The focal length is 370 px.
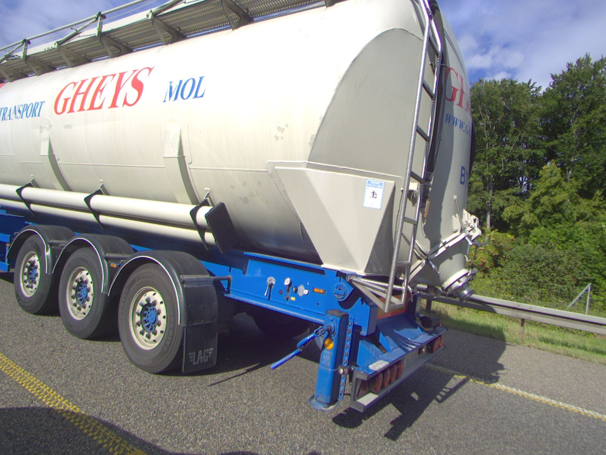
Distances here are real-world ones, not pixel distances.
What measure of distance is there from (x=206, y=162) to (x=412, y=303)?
238 centimetres

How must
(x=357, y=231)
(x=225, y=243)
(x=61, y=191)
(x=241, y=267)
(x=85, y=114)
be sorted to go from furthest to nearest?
(x=61, y=191), (x=85, y=114), (x=241, y=267), (x=225, y=243), (x=357, y=231)

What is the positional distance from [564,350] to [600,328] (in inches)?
30.1

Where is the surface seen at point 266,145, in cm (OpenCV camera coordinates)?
(-29, -64, 304)

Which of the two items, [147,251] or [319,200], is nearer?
[319,200]

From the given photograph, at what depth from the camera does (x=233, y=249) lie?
3.44 metres

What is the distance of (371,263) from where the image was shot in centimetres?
285

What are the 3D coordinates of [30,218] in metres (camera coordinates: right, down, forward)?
(-4.62, -0.14, 6.54)

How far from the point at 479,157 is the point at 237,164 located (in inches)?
80.6

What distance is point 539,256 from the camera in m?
14.4

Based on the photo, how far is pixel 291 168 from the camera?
2.94m

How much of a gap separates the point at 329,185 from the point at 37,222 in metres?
5.92

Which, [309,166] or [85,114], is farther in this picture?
[85,114]

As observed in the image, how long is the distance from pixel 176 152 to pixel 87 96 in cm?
180

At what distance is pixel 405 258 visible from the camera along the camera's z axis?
311 centimetres

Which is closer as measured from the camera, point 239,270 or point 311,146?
point 311,146

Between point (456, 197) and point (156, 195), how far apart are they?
3.09m

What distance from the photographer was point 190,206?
13.2 ft

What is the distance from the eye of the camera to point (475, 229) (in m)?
3.04

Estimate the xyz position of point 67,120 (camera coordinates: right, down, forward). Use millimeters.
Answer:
(-2896, -1270, 4741)

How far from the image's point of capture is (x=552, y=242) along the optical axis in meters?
16.2

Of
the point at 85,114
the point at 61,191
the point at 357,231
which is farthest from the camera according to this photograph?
the point at 61,191

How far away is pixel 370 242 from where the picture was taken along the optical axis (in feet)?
9.21
